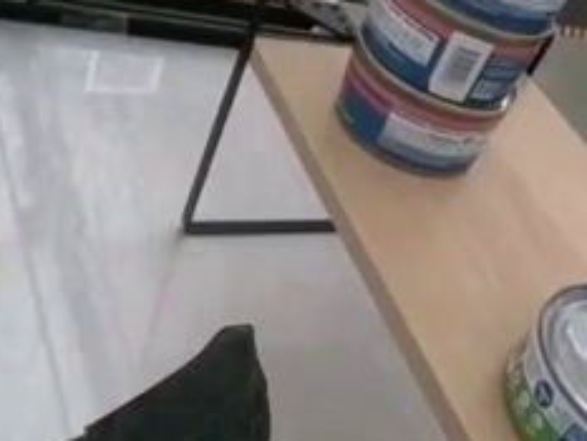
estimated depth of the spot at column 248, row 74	715mm
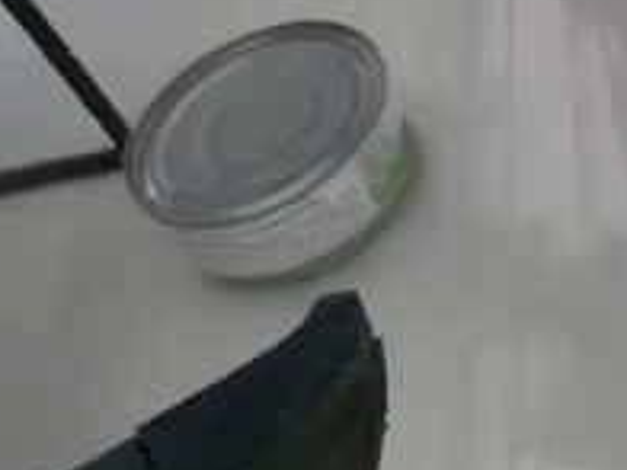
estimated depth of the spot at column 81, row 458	328mm
